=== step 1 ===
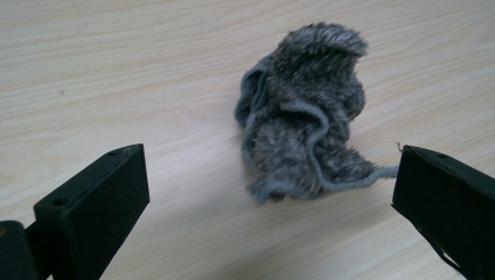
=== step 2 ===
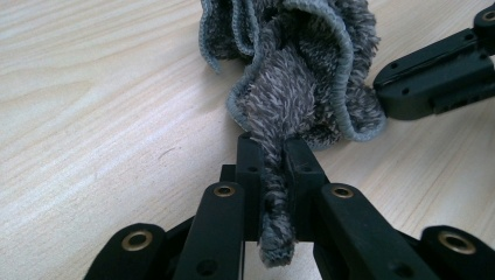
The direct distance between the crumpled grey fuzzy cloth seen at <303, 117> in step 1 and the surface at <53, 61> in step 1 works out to 0.219 meters.
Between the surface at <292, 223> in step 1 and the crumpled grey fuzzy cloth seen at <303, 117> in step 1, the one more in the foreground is the crumpled grey fuzzy cloth seen at <303, 117> in step 1.
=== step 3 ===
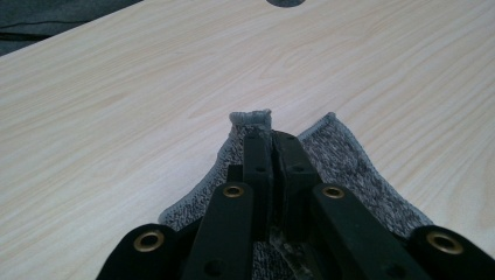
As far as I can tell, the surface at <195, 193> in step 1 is 0.165 meters from the camera.
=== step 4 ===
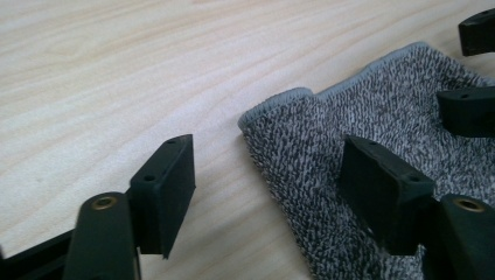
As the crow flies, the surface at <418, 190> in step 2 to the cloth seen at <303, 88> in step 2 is 0.092 meters.
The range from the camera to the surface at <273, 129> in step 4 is 0.114 meters.
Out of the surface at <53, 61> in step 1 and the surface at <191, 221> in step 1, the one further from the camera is the surface at <53, 61> in step 1.
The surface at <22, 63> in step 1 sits 0.213 meters from the camera.
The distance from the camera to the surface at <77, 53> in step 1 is 0.223 meters.
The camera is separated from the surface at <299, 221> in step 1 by 0.160 meters.
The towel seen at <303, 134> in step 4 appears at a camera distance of 0.108 meters.
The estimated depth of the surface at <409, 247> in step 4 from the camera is 0.068 meters.
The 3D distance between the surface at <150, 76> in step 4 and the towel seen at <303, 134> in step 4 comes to 0.085 meters.
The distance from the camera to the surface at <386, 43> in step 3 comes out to 0.251 meters.
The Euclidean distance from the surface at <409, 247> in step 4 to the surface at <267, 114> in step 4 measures 0.071 meters.
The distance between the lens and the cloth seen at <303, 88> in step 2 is 0.093 meters.
